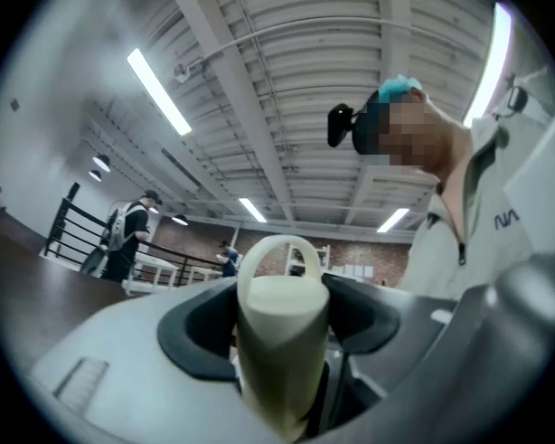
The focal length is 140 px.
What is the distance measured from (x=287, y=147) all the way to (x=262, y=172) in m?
0.83

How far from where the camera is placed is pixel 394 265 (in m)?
3.03

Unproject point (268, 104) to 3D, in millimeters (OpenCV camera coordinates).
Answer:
(-123, -1473, 1364)

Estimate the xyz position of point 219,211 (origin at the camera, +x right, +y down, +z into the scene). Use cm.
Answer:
(-210.5, -37.7, 468.2)

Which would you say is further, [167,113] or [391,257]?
[391,257]

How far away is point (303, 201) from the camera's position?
3.35 metres

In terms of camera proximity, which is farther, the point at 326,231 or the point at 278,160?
the point at 326,231

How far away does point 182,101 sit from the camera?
4.343ft

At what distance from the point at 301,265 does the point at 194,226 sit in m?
4.30

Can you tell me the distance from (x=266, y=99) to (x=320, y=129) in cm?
81.2

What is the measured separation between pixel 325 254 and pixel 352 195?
1.52 metres

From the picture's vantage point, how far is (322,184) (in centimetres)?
262.9

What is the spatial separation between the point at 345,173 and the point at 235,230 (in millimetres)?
3765

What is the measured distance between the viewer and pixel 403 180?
1.91 meters

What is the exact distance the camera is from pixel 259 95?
4.141 ft

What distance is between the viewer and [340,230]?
12.478 feet

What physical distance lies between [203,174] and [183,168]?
508 mm

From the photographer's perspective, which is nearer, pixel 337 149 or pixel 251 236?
pixel 337 149

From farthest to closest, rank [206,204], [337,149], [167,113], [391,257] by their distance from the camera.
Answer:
[206,204] → [391,257] → [337,149] → [167,113]

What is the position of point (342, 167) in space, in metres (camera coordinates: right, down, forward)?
(1.115, -0.926, 2.102)

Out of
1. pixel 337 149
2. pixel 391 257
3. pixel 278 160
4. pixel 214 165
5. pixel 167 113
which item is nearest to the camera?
pixel 167 113

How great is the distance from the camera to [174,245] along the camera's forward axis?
4.66 meters

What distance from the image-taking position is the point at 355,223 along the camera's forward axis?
146.26 inches
